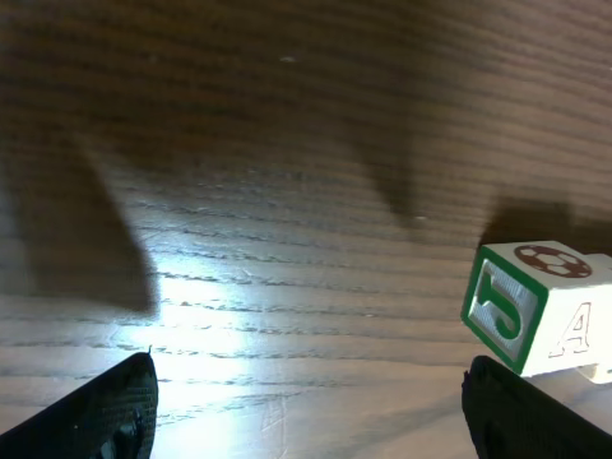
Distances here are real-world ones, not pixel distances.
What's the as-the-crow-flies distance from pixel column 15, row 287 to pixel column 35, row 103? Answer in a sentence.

From pixel column 15, row 287 to pixel column 35, row 103 it is 4.3 centimetres.

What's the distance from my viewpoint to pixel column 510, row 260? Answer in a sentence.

Pixel column 510, row 260 sits 10.5 centimetres from the camera.

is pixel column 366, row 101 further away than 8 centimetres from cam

Yes

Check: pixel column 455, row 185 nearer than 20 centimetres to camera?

Yes

